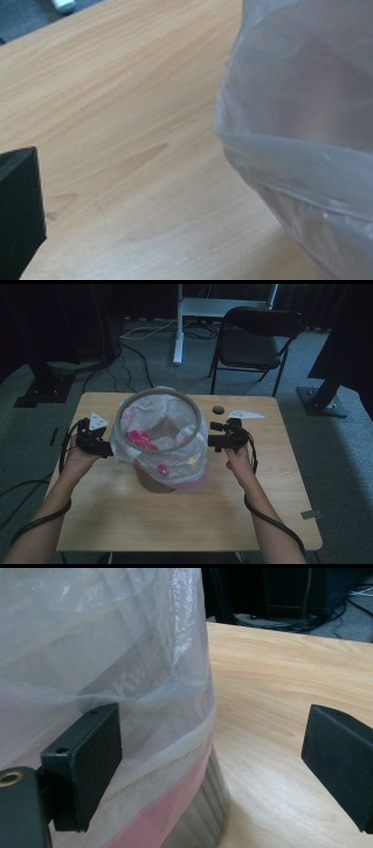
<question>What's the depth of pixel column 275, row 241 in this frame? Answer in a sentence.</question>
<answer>It's roughly 228 mm from the lens.</answer>
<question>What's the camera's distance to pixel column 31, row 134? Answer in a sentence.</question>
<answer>Pixel column 31, row 134 sits about 301 mm away.</answer>
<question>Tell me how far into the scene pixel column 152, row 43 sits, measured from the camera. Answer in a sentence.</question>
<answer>It's about 350 mm away.</answer>
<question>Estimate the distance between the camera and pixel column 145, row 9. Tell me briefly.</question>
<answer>381 mm from the camera.</answer>
